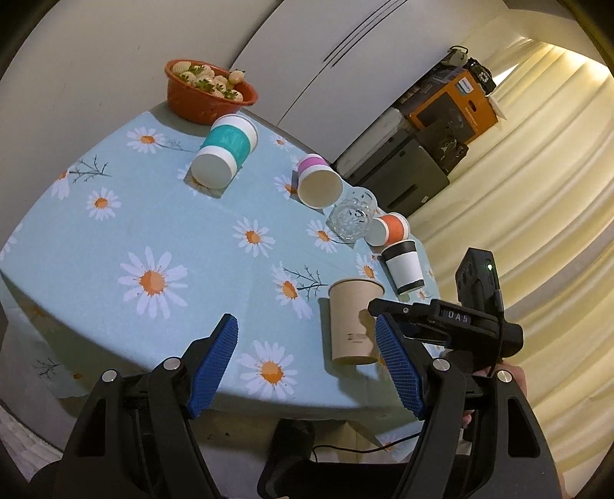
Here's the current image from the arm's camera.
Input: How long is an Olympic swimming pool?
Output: 50 meters
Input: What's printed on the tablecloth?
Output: White daisies with orange centers
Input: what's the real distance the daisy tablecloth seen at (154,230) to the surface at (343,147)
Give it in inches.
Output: 65.0 inches
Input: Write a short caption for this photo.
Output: A gripper with blue pads reaches toward a tan cup on a flowery table.
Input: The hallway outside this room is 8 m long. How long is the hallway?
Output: The hallway is 8 m long.
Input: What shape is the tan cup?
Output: Roughly cylindrical
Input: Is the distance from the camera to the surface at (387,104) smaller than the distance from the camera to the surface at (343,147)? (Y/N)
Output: Y
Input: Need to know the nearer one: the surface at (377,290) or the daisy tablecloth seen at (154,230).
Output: the daisy tablecloth seen at (154,230)
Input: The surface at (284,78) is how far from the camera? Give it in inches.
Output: 47.5 inches
